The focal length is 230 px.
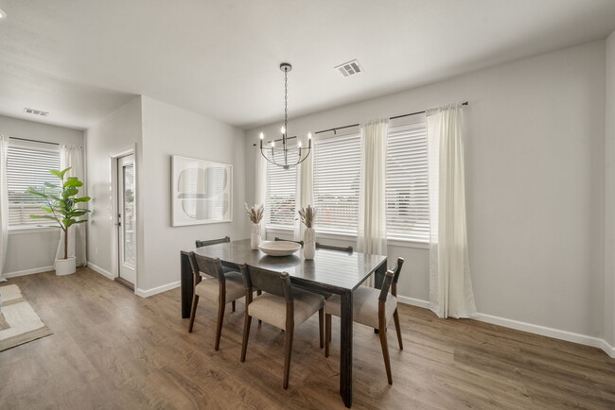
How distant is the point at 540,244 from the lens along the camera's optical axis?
239cm

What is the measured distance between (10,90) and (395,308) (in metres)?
5.42

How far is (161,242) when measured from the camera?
3527 millimetres

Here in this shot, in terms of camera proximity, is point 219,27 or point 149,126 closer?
point 219,27

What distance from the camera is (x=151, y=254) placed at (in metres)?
3.41

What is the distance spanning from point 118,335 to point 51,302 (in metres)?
1.67

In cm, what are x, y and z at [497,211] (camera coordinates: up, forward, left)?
(-7, 259, -211)

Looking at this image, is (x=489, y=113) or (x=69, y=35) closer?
(x=69, y=35)

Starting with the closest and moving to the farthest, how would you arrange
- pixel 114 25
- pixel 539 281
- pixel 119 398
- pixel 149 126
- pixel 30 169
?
pixel 119 398
pixel 114 25
pixel 539 281
pixel 149 126
pixel 30 169

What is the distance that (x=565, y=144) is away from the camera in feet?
7.48

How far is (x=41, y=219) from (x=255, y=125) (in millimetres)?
4524

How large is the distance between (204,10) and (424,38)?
1907mm

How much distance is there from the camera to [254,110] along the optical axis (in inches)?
150

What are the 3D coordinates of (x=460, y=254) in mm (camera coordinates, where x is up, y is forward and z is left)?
(-572, 2688, -1761)

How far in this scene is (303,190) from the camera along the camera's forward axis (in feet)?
12.9

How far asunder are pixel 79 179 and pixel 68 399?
481cm

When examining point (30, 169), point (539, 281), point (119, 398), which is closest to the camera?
point (119, 398)

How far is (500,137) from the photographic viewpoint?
256cm

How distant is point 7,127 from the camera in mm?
4090

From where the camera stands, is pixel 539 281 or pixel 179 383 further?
pixel 539 281

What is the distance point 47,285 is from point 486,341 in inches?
241

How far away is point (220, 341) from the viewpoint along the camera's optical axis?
2309 millimetres

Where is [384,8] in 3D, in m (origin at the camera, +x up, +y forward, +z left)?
(1.53, 1.81, -0.60)
